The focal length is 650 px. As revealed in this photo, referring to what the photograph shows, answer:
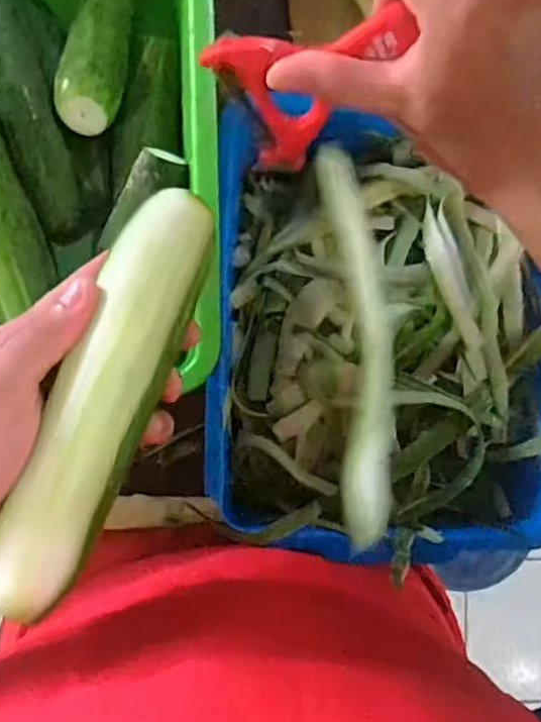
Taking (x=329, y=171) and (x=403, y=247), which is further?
(x=403, y=247)

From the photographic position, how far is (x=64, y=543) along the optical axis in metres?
0.26

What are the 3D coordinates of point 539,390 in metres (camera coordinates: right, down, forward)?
(0.182, 0.020, 0.436)

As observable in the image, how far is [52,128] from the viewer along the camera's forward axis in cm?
44.9

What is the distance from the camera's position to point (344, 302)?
1.426 ft

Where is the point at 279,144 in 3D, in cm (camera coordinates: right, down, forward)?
(0.4, -10.9, 33.1)

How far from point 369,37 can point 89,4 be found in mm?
258

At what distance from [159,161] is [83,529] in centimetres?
24.3

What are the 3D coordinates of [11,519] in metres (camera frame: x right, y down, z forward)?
(-0.103, 0.063, 0.257)

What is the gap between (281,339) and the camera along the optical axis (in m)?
0.43

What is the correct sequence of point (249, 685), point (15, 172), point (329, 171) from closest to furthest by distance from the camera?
1. point (249, 685)
2. point (329, 171)
3. point (15, 172)

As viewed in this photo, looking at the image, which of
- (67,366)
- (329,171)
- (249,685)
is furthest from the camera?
(329,171)

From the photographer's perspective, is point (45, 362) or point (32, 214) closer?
point (45, 362)

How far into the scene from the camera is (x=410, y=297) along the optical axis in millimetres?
431

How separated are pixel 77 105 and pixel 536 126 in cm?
29.8

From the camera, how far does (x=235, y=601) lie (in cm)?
32.0

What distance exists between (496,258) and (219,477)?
23.1cm

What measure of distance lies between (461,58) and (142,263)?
15.2 centimetres

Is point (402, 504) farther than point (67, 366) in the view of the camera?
Yes

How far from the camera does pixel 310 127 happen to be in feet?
1.05

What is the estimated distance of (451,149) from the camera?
0.930 feet

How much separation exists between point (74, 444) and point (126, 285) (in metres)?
0.07

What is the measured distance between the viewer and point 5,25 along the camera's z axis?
443 millimetres
